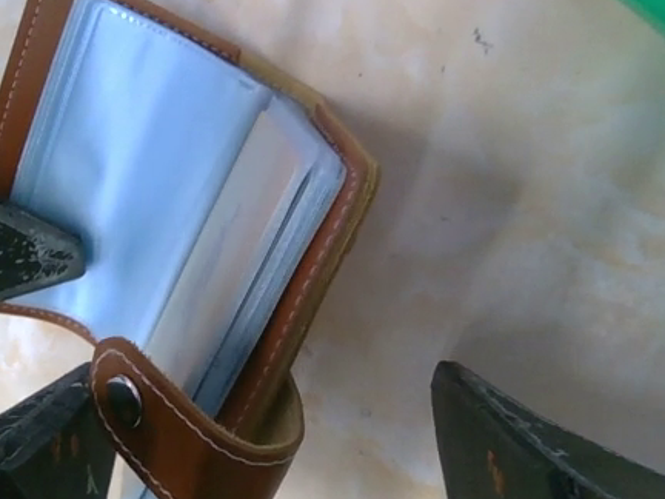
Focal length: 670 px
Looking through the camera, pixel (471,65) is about 15 cm away.
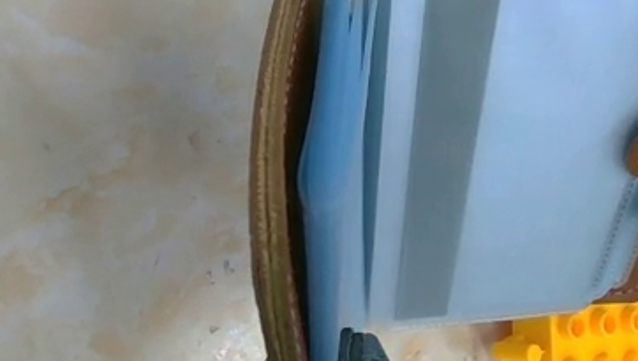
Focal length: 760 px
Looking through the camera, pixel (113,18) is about 22 cm away.
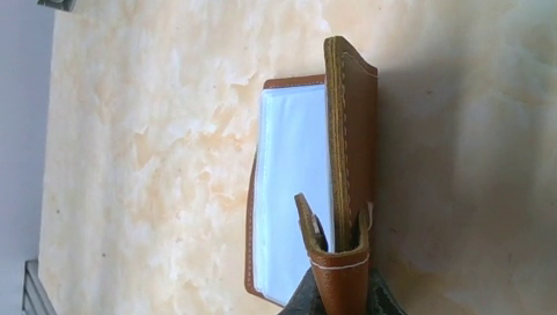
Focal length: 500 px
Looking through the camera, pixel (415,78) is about 17 cm away.
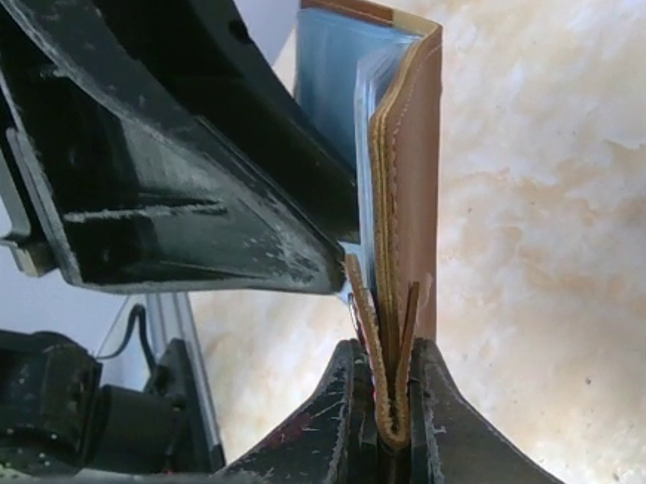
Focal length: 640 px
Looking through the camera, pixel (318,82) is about 19 cm away.
